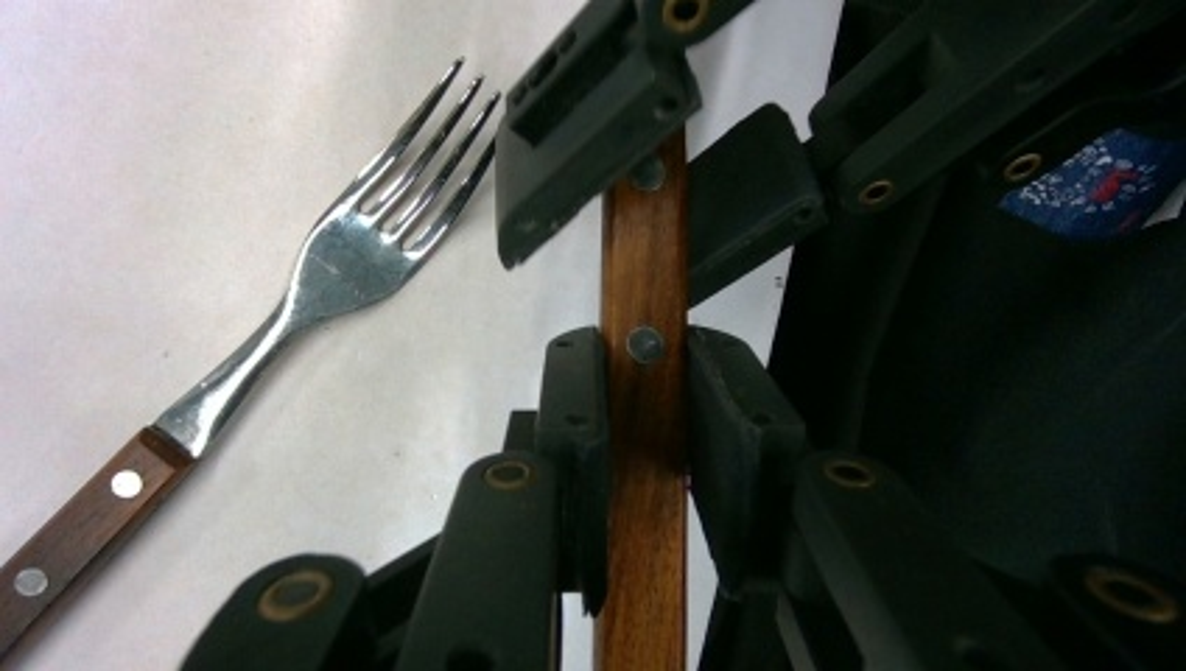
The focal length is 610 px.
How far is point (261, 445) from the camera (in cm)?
14.1
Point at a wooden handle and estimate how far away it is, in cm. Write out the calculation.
Location: (60, 560)
Opposite edges: (53, 516), (101, 563)
Apparent span = √((101 − 53)² + (563 − 516)²) = 67 px
Physical span ≈ 1.4 cm
Distance = focal length × physical span ÷ apparent span = 610 × 1.4 ÷ 67 = 12.7 cm
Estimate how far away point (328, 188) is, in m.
0.142
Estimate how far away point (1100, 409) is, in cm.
18.0
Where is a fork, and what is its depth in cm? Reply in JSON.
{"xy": [376, 236], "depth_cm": 14.3}
